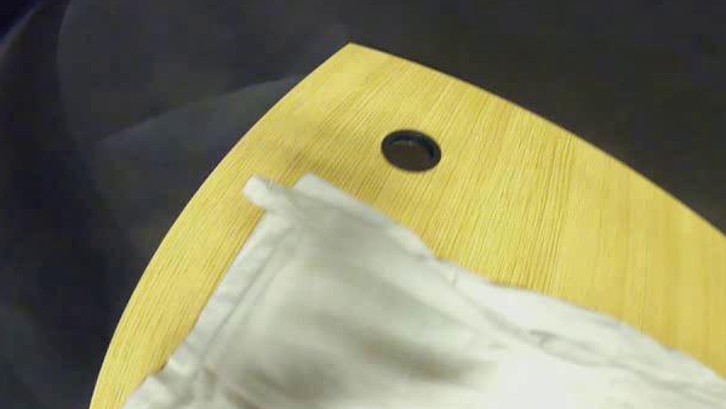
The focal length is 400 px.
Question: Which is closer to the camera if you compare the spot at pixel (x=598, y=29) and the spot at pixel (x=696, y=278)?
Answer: It's the spot at pixel (x=598, y=29).

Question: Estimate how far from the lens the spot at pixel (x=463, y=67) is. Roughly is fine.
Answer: The depth is 43 centimeters.

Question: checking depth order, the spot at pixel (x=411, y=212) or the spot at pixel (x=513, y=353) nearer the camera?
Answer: The spot at pixel (x=513, y=353), by the look of it.

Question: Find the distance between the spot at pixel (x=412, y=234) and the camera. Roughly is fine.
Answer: 31 centimeters or so.

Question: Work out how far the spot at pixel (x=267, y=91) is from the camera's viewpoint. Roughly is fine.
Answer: I'd say 49 centimeters.

